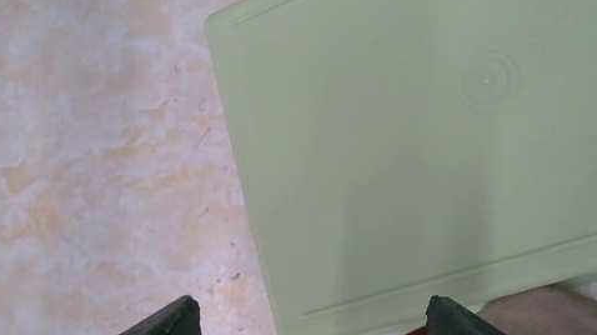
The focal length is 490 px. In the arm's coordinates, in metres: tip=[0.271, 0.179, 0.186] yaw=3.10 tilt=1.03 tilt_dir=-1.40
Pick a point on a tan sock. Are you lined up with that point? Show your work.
Tan sock: at (562, 323)
Spot straight below the gripper: (377, 303)
Offset right in the image ≈ 0.090 m
Offset up in the image ≈ -0.011 m
Image right, in the arm's axes = (cos(yaw), sin(yaw)) = (cos(3.10), sin(3.10)) = (-0.999, 0.042)
Image up, in the arm's axes = (-sin(yaw), cos(yaw)) = (-0.042, -0.999)
Move = offset right × image right + offset up × image up = 0.090 × (-0.999, 0.042) + (-0.011) × (-0.042, -0.999) = (-0.089, 0.015) m
New position = tip + move = (0.271, 0.179) + (-0.089, 0.015) = (0.182, 0.194) m
Length of the move = √((-0.089)² + 0.015²) = 0.090 m
Lined up (within 0.02 m)? 0.090 ≥ 0.02, so no
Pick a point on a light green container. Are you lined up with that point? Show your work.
Light green container: at (473, 119)
Spot straight below the gripper: (377, 303)
Offset right in the image ≈ 0.046 m
Offset up in the image ≈ 0.084 m
Image right, in the arm's axes = (cos(yaw), sin(yaw)) = (cos(3.10), sin(3.10)) = (-0.999, 0.042)
Image up, in the arm's axes = (-sin(yaw), cos(yaw)) = (-0.042, -0.999)
Move = offset right × image right + offset up × image up = 0.046 × (-0.999, 0.042) + 0.084 × (-0.042, -0.999) = (-0.049, -0.082) m
New position = tip + move = (0.271, 0.179) + (-0.049, -0.082) = (0.222, 0.097) m
Length of the move = √((-0.049)² + (-0.082)²) = 0.096 m
Lined up (within 0.02 m)? 0.096 ≥ 0.02, so no
